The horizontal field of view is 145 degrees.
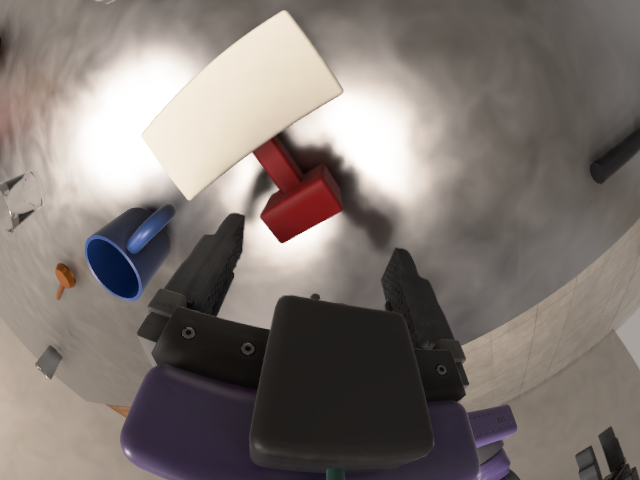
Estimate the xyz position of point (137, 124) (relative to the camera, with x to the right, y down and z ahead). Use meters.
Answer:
(-0.133, -0.084, 0.137)

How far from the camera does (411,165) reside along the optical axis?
152mm

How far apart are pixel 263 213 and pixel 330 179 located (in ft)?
0.134

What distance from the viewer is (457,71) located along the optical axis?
0.117 m

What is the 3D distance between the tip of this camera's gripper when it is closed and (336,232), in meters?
0.028

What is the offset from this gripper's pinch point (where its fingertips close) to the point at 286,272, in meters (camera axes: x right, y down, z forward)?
(-0.025, 0.020, 0.041)

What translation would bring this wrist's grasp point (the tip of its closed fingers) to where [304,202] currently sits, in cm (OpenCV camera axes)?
(-0.6, -2.5, -3.4)

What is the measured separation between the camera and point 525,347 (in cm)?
186.8

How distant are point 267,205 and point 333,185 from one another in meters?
0.038

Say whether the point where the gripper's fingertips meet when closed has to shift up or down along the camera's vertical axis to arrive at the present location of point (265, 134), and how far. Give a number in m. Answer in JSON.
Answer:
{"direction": "up", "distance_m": 0.055}

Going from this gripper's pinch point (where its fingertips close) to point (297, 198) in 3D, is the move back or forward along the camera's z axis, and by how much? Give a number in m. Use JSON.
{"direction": "back", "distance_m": 0.035}

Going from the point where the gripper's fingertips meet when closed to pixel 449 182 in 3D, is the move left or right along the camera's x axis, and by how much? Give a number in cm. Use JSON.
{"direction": "right", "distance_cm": 9.2}

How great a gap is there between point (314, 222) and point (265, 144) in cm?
4.9

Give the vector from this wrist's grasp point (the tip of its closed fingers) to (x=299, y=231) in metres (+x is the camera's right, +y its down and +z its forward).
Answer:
(-0.009, -0.011, -0.025)

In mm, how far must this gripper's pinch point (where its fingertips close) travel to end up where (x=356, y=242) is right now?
38

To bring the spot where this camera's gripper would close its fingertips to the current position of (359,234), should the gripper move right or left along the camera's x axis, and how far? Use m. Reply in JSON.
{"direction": "right", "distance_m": 0.030}

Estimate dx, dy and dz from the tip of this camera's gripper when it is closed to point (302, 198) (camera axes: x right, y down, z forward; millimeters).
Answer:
(-7, -27, -35)

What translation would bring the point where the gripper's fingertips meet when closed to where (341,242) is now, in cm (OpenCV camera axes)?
(1.7, -0.4, 2.6)

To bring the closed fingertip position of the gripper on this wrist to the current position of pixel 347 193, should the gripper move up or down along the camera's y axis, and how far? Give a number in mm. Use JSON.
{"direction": "up", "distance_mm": 37}

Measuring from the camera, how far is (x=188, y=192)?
12.3cm
